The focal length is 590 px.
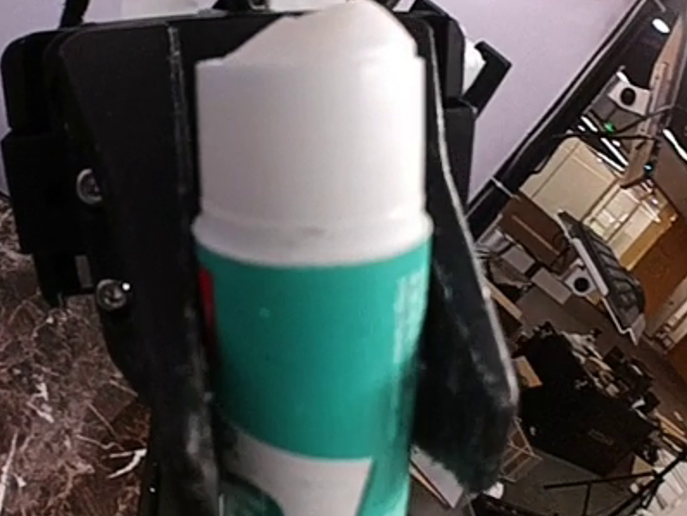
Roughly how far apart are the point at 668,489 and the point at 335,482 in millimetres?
3533

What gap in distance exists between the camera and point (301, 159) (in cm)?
4.6

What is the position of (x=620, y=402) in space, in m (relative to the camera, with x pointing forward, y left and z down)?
(3.393, -1.746, 0.919)

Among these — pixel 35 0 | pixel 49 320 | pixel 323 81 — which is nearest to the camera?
pixel 323 81

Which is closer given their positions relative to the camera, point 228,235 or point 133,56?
point 228,235

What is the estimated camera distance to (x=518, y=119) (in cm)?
75.3

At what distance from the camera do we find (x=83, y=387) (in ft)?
1.686

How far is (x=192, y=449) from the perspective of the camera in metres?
0.061

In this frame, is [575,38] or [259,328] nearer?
[259,328]

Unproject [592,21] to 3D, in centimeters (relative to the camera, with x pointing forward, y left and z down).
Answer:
(69.9, -33.7, -30.8)

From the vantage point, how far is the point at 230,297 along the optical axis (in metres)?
0.052

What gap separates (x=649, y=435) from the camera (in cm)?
362.3

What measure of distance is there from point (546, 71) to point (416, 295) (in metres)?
0.761

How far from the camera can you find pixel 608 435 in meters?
3.509

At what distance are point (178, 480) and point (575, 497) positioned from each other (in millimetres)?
3679

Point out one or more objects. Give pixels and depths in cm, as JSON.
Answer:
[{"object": "glue stick", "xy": [318, 380], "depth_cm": 5.3}]

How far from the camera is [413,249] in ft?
0.177

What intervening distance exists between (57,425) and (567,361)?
3.515 m
